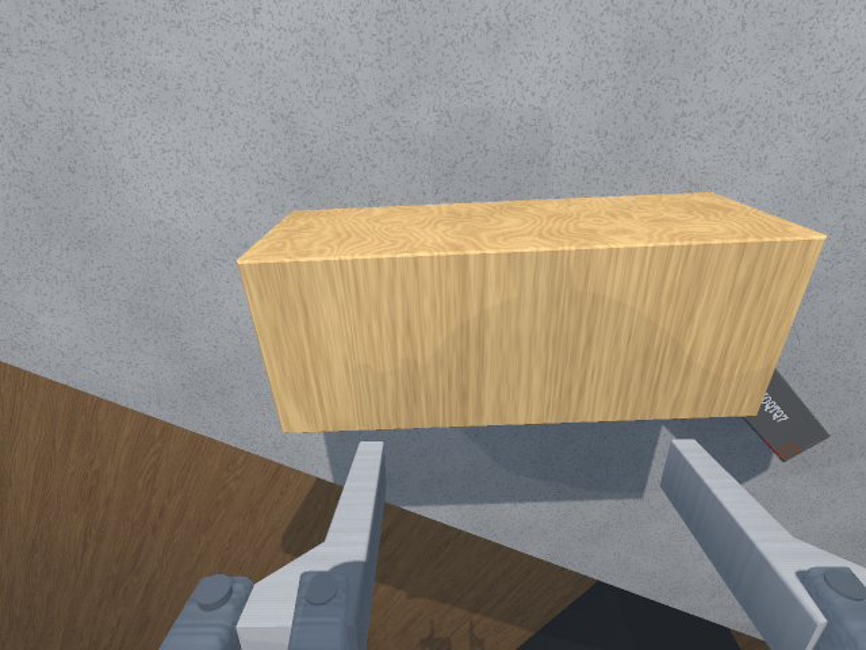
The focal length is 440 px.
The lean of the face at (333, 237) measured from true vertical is 0°.
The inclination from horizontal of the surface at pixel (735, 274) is 0°.
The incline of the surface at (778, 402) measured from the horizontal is 0°.
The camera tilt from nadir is 28°.
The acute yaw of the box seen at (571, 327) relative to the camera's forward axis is 88°.
